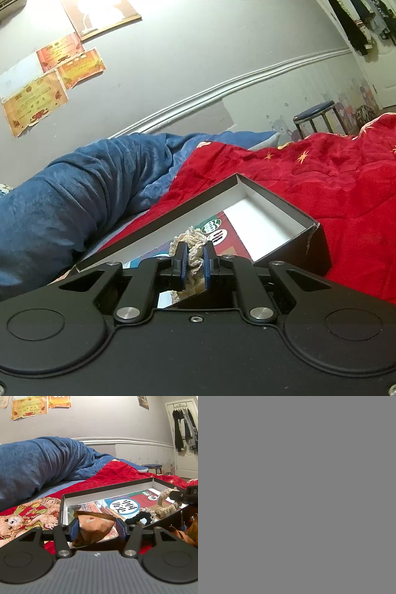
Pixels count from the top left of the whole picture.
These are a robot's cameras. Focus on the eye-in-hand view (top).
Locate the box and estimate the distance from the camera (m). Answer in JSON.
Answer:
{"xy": [265, 195], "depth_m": 0.236}

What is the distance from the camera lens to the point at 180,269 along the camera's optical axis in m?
0.097

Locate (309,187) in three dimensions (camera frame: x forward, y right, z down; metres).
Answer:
(0.245, 0.131, -0.011)

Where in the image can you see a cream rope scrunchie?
[193, 243]

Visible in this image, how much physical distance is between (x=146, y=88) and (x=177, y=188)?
0.833 m

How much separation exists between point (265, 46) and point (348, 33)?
1.453m

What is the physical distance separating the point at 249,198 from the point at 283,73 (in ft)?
5.193

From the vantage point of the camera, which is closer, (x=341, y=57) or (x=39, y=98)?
(x=39, y=98)

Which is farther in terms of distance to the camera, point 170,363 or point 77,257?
point 77,257

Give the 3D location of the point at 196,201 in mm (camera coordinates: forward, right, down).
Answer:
(342, -2, 6)

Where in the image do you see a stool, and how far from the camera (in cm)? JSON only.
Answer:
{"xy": [316, 114], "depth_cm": 112.1}

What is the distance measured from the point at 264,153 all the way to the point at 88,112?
1.010m

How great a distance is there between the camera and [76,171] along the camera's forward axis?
0.596 m

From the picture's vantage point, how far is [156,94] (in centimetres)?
117.7

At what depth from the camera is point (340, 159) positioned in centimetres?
27.1

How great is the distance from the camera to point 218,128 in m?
1.298

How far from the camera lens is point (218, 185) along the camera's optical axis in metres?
0.340

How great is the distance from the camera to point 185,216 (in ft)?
1.121

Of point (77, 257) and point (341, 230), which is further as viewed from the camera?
point (77, 257)

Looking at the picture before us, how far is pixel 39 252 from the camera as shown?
471 millimetres

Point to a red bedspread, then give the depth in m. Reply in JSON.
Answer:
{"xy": [365, 189], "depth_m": 0.181}
